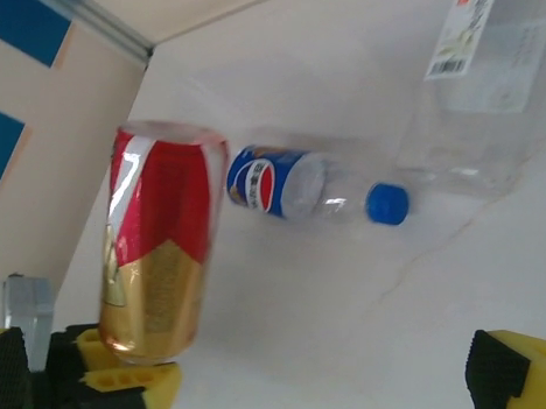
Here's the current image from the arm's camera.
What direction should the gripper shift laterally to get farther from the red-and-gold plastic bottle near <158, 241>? right
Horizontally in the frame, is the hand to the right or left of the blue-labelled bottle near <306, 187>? left
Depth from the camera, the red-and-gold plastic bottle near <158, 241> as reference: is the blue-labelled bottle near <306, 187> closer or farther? farther
